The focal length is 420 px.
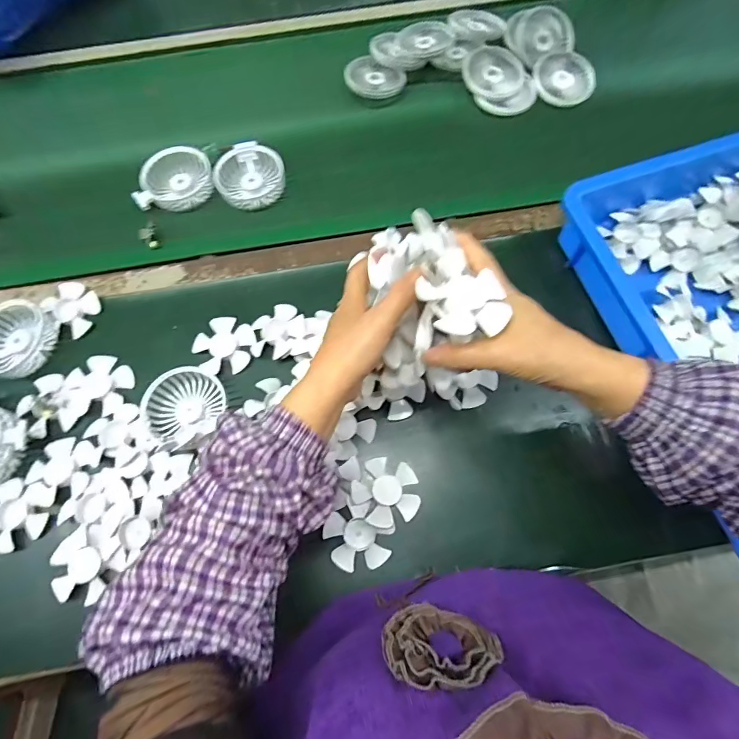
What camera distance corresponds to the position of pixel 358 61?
0.648m

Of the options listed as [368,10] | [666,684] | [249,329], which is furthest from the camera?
[368,10]

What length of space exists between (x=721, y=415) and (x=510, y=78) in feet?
1.959

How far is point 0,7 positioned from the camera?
66.9cm

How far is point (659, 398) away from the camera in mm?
287

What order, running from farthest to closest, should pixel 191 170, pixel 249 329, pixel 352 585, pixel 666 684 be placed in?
pixel 191 170
pixel 249 329
pixel 352 585
pixel 666 684

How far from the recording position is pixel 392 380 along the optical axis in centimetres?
38.2

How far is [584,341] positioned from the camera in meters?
0.303

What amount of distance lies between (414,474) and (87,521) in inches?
13.50

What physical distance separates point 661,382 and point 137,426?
0.490 m

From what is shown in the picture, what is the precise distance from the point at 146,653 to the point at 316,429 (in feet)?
0.550

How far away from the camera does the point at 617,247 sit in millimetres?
515

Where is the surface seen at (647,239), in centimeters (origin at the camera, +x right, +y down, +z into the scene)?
(33.7, -15.8, 51.1)

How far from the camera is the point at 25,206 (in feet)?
2.015

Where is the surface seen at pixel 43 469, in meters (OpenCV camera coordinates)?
(-0.355, 0.109, 0.459)

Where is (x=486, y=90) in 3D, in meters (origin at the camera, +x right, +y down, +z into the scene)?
(0.176, -0.419, 0.634)

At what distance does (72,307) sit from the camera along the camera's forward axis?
523 millimetres

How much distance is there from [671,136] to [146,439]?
0.926m

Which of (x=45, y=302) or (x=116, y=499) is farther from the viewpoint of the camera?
(x=45, y=302)

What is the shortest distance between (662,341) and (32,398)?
0.686 m

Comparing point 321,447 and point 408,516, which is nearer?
point 321,447

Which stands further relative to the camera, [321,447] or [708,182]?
[708,182]

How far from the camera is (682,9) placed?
742mm
